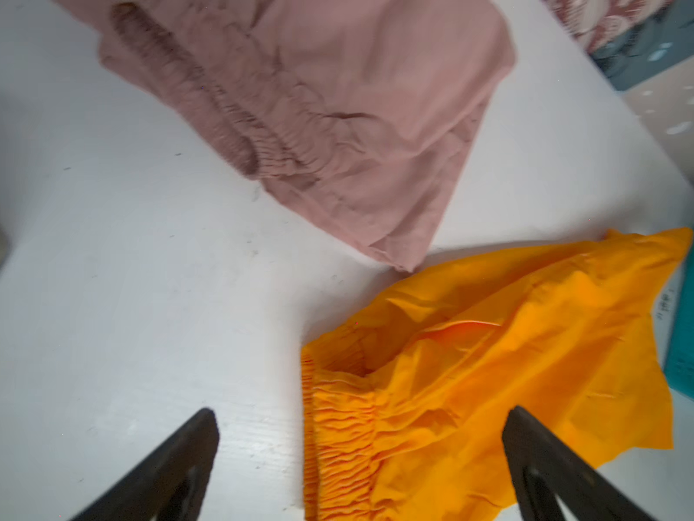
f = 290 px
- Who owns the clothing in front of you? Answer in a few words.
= Can't tell from the photo
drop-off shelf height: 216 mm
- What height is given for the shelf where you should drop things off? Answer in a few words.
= 216 mm
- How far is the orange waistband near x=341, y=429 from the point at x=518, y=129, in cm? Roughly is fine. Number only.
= 36
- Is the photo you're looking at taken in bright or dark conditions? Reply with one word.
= Bright
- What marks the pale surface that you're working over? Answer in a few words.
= Small dark specks or scuffs
